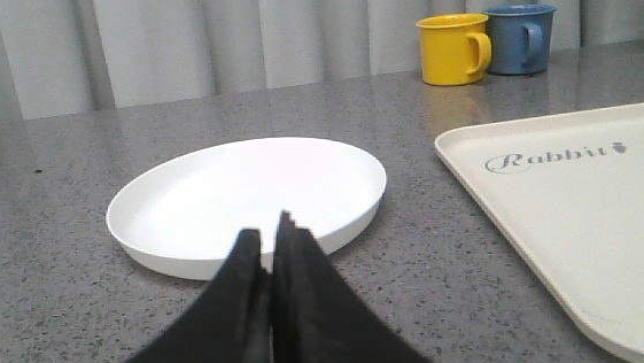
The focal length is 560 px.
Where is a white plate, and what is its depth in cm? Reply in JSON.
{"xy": [249, 201], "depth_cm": 40.3}
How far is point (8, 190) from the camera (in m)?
0.493
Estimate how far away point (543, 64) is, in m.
0.620
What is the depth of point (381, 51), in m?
0.712
